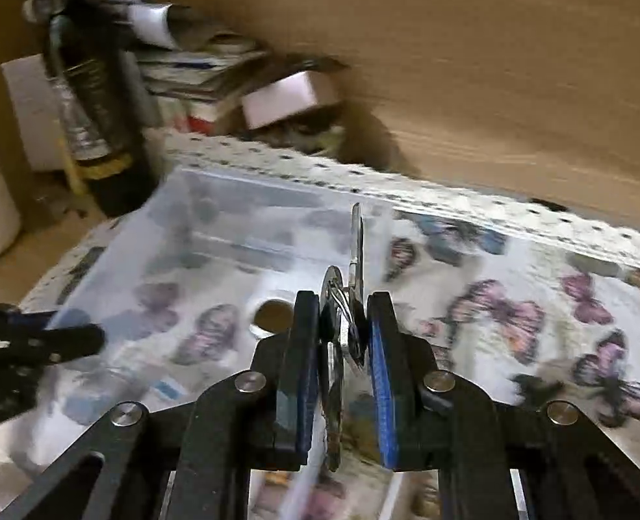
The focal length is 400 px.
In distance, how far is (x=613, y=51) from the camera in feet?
0.81

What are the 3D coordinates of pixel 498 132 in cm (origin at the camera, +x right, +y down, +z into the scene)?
(17.5, -12.2, 35.2)

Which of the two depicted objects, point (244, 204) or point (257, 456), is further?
point (244, 204)

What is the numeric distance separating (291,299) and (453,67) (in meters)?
0.25

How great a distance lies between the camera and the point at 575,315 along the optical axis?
0.847 feet

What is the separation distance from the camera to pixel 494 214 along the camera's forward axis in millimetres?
323

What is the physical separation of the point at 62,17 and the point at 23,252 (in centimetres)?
23.9

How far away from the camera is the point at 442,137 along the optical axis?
0.38 m

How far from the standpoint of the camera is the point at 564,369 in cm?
23.2

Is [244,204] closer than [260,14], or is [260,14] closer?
[244,204]

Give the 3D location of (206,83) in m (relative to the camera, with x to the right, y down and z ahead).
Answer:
(-0.103, -0.154, 0.323)

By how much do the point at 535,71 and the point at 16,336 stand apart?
0.43 m

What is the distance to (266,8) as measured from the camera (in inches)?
13.82

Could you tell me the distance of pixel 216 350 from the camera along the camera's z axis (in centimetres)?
25.8

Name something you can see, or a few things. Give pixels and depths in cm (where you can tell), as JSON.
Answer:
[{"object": "blurred bin", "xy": [218, 193], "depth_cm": 28.0}, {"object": "silver key", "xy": [357, 245]}]

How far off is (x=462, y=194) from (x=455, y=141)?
3.23 inches

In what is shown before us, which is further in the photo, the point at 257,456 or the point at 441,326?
the point at 441,326

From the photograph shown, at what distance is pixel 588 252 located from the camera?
296 millimetres
